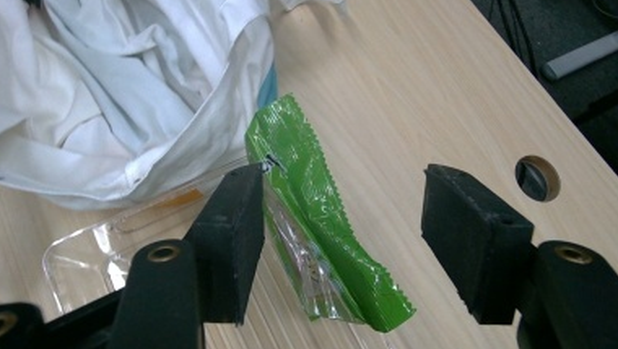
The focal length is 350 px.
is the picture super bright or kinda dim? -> kinda dim
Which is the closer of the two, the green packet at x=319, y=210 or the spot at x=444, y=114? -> green packet at x=319, y=210
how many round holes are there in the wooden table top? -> there's one round hole.
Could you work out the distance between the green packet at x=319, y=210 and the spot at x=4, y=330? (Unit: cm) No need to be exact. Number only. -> 12
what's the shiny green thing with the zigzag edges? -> a plastic packet or wrapper
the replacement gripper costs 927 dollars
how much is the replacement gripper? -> 927 dollars
